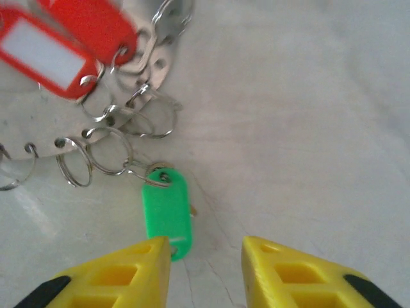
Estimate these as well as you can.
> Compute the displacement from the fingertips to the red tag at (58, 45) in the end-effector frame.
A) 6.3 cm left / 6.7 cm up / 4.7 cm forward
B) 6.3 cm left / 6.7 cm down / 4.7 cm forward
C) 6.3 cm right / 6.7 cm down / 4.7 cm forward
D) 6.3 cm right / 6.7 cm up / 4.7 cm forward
A
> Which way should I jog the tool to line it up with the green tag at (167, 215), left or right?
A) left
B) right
A
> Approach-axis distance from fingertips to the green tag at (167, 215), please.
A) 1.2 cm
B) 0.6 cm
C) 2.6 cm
C
